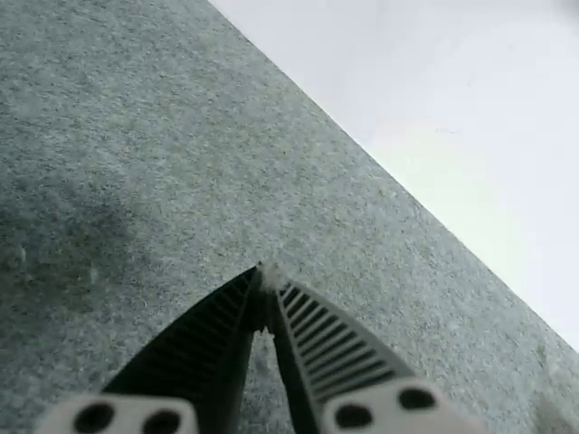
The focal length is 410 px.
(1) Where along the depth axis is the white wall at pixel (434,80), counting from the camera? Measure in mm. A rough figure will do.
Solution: about 375 mm
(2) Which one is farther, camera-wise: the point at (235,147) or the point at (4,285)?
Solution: the point at (235,147)
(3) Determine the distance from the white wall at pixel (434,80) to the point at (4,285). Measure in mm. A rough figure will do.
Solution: about 360 mm
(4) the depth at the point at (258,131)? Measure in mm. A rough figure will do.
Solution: about 365 mm
